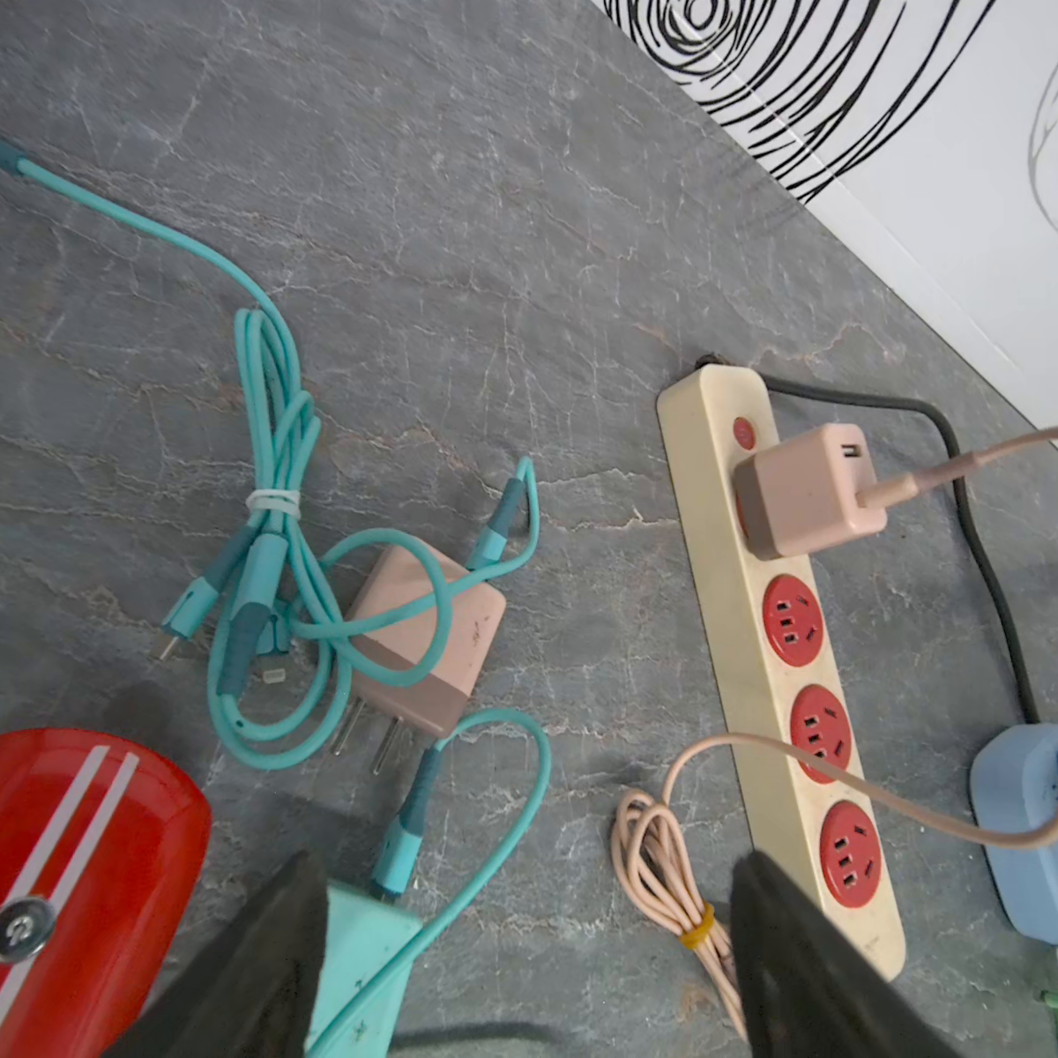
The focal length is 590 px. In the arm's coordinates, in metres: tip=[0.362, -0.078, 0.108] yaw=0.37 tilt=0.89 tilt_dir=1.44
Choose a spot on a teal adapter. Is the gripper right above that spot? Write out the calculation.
Teal adapter: at (366, 945)
Spot straight below the gripper: (358, 800)
Offset right in the picture ≈ -0.003 m
Offset up in the picture ≈ -0.029 m
Picture right, in the arm's axes = (cos(yaw), sin(yaw)) = (cos(0.37), sin(0.37)) = (0.932, 0.362)
Picture up, in the arm's axes = (-sin(yaw), cos(yaw)) = (-0.362, 0.932)
Move = offset right × picture right + offset up × picture up = -0.003 × (0.932, 0.362) + (-0.029) × (-0.362, 0.932) = (0.008, -0.028) m
Target = tip + move = (0.362, -0.078) + (0.008, -0.028) = (0.370, -0.106) m
Distance to move = √(0.008² + (-0.028)²) = 0.029 m
Lined up (within 0.02 m)? 0.029 ≥ 0.02, so no
